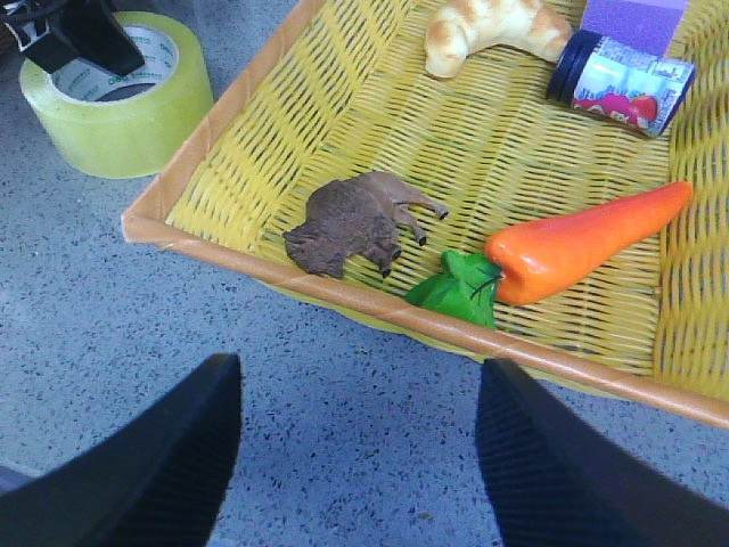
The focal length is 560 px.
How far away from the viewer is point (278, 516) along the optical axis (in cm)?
25.0

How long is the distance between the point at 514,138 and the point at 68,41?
28.0 cm

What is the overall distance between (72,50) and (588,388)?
330mm

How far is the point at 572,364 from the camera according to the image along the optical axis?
0.21 meters

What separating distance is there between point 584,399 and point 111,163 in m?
0.31

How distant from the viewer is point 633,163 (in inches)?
14.40

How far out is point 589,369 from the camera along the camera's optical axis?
209 mm

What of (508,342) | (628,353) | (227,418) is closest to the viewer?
(227,418)

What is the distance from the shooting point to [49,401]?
0.28 meters

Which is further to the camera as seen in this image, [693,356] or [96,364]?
[96,364]

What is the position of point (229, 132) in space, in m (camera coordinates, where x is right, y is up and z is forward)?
(-0.068, 0.066, 0.290)

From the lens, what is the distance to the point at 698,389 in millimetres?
247

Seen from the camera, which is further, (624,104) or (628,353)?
(624,104)

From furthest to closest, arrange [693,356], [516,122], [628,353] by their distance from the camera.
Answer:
[516,122] > [628,353] > [693,356]

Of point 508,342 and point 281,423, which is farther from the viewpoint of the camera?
point 281,423

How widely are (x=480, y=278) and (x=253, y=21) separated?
1.035ft

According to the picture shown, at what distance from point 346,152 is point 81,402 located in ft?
0.69

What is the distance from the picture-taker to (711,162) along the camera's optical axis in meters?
0.33

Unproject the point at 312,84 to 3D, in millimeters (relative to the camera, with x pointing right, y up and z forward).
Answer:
(-30, 110, 352)

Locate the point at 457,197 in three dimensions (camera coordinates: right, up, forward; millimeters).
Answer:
(60, 39, 347)

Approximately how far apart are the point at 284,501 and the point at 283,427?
0.110 ft

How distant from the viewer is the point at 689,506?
0.07 metres

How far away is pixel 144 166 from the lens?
36.5cm
